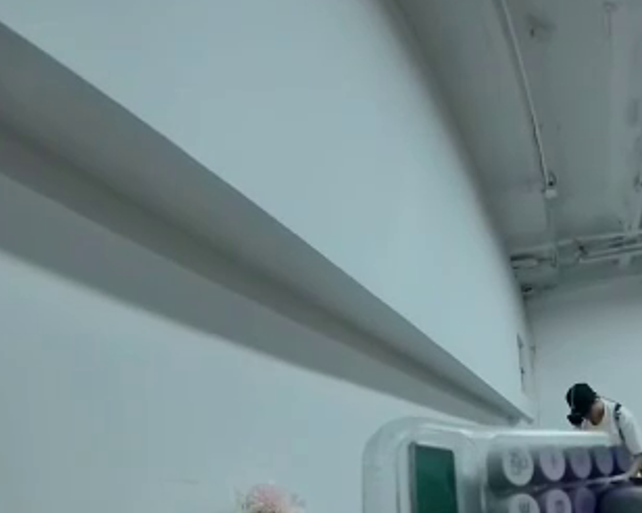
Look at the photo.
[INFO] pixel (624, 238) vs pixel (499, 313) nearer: pixel (499, 313)
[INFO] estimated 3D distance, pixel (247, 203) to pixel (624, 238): 3.27 metres
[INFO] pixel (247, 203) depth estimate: 0.50 metres
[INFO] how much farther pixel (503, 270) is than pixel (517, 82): 0.72 metres
